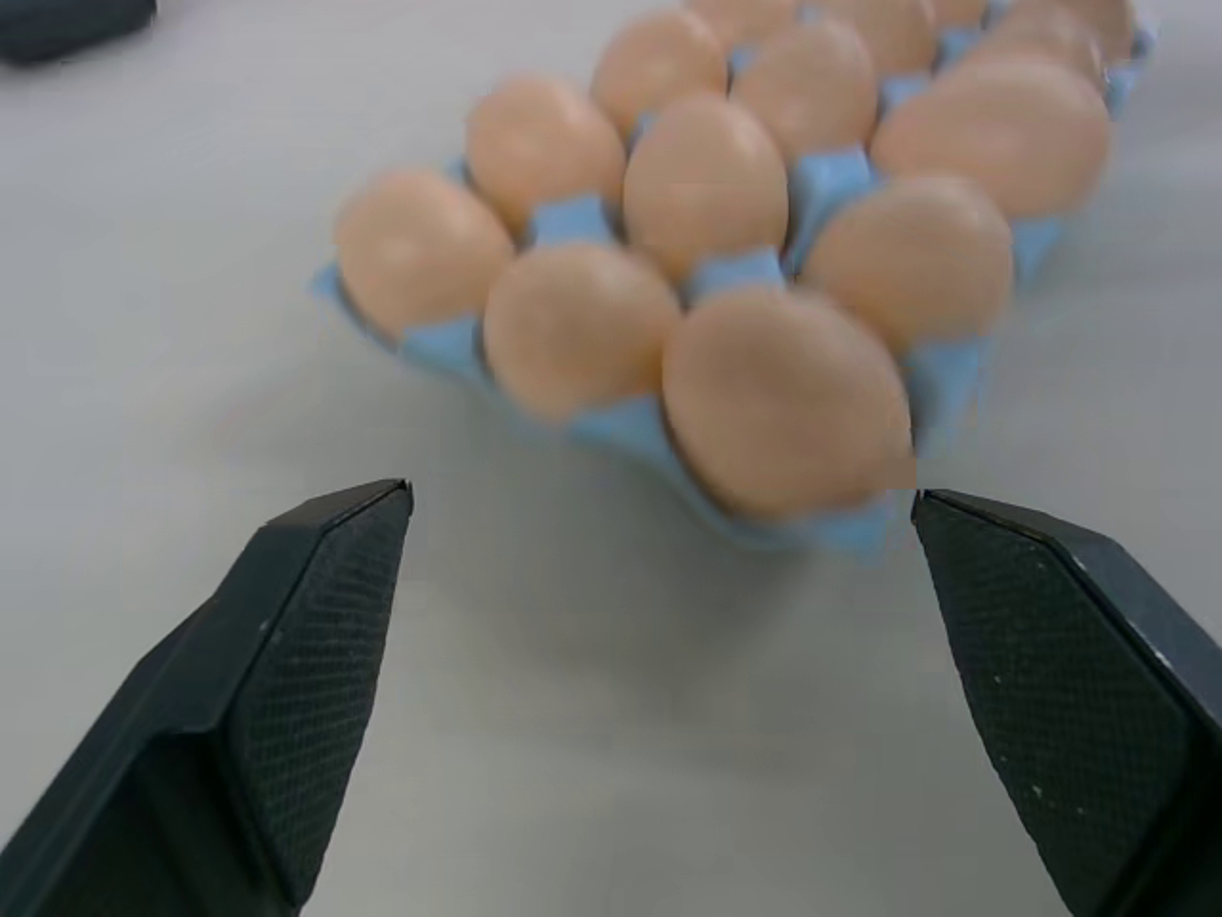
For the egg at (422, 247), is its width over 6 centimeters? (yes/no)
no

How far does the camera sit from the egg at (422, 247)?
Maybe 0.161 meters.

